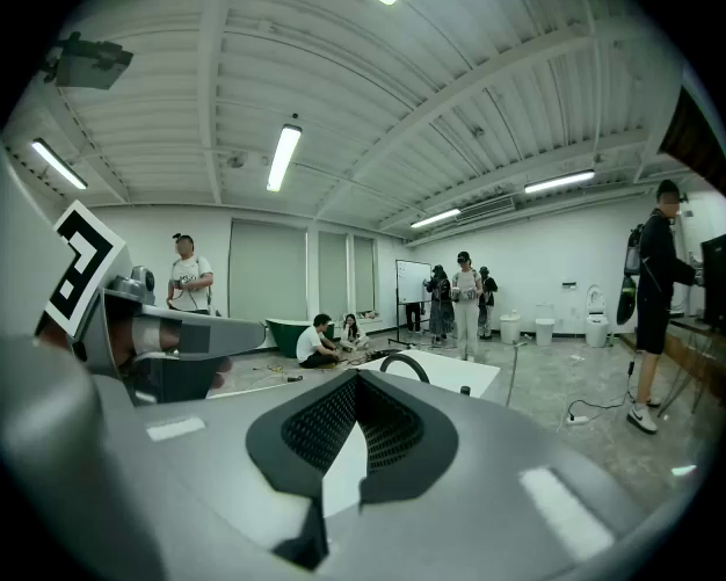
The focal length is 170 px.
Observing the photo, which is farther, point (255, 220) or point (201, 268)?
point (255, 220)

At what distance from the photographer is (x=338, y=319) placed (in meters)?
3.877

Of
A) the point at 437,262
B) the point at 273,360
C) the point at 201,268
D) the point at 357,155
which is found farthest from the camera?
the point at 437,262

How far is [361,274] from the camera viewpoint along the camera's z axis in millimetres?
4296

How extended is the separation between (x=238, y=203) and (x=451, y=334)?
4920 mm

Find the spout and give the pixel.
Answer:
(418, 369)

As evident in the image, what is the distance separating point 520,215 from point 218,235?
5.724 meters

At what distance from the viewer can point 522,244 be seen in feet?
9.186

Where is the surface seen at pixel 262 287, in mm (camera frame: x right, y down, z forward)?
(-1919, -59, 3090)

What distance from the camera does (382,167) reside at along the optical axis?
2.229 meters

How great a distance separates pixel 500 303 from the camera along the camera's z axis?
3236mm

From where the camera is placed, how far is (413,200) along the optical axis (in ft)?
10.415

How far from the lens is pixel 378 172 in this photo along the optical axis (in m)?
2.340

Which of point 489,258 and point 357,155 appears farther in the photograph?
point 489,258

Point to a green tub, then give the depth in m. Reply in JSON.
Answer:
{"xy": [284, 333], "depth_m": 2.656}

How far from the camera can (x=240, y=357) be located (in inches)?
101.01

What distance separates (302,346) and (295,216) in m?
2.645

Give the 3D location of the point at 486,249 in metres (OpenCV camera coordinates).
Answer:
(2.795, -0.903, 3.434)

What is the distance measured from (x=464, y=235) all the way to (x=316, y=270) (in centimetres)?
360.6
